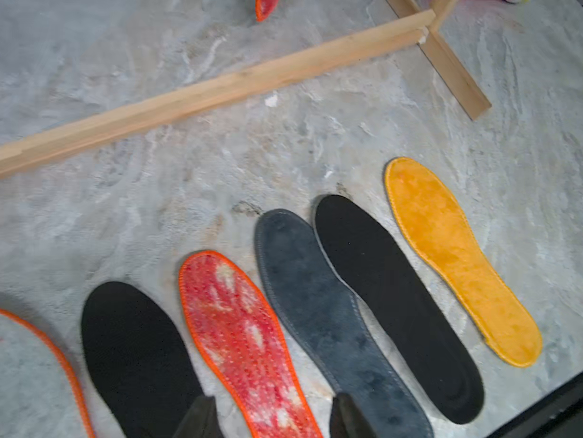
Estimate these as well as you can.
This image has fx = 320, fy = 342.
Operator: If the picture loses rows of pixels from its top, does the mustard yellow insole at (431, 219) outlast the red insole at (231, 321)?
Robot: no
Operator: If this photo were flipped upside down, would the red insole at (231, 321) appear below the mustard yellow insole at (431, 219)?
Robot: no
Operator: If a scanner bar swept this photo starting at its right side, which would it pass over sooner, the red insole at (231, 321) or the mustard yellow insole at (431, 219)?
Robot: the mustard yellow insole
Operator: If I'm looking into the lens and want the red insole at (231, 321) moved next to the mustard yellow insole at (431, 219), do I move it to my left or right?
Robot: left
